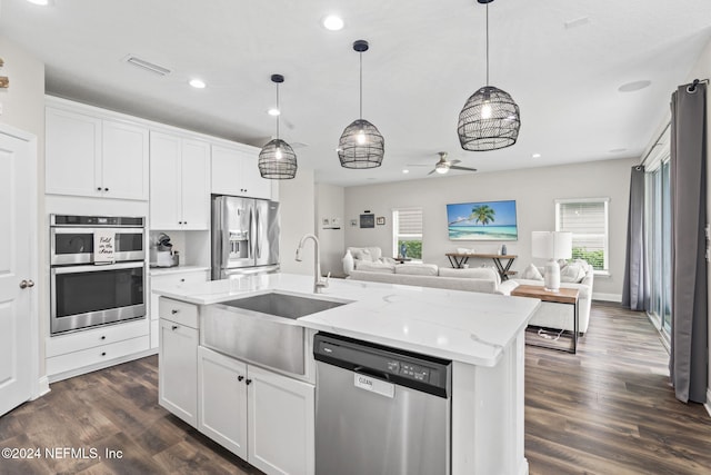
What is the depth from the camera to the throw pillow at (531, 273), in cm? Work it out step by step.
Opposite edges: (522, 276), (543, 276)
True size across the view ≈ 31.1 cm
Size in pixels = 543 - 522 = 21 px
Focal length ≈ 350 px
Depth = focal length · true size / size in pixels = 350 · 31.1 / 21 = 518.3 cm
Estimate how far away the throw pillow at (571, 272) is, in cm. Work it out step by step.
Opposite edges: (560, 272), (586, 272)
True size across the view ≈ 35.7 cm
Size in pixels = 586 - 560 = 26 px
Depth = focal length · true size / size in pixels = 350 · 35.7 / 26 = 480.6 cm
